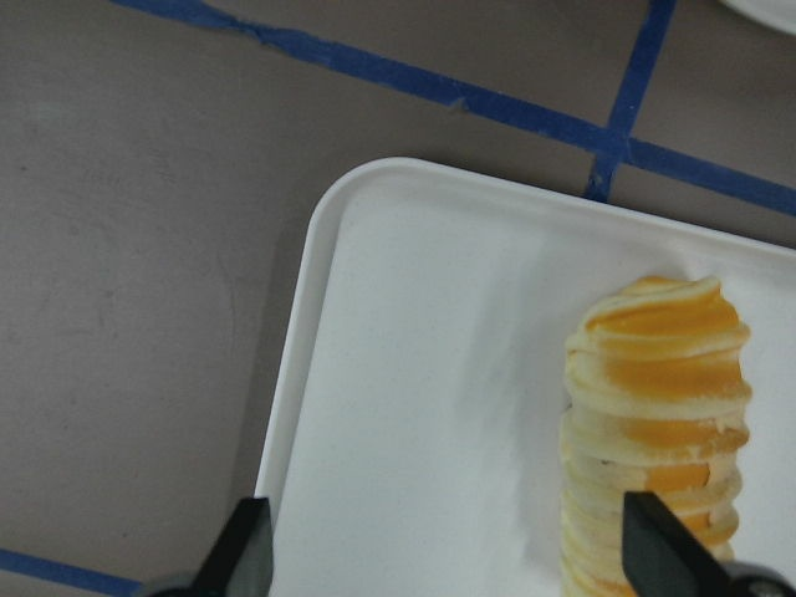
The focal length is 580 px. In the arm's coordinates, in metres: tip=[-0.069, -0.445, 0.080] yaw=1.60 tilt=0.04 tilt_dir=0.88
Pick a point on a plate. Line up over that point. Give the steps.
Plate: at (411, 475)
Where the gripper would land: (423, 411)
Gap right in the image: about -0.006 m
Gap up in the image: about -0.029 m
Image right, in the arm's axes = (cos(yaw), sin(yaw)) = (cos(1.60), sin(1.60)) = (-0.029, 1.000)
Image up, in the arm's axes = (-sin(yaw), cos(yaw)) = (-1.000, -0.029)
Move = gap right * image right + gap up * image up = -0.006 * (-0.029, 1.000) + (-0.029) * (-1.000, -0.029) = (0.029, -0.005) m
Target = tip + move = (-0.069, -0.445) + (0.029, -0.005) = (-0.040, -0.450) m
Distance to move = sqrt(0.029^2 + (-0.005)^2) = 0.029 m
Already lined up (within 0.02 m)? 0.029 >= 0.02, so no
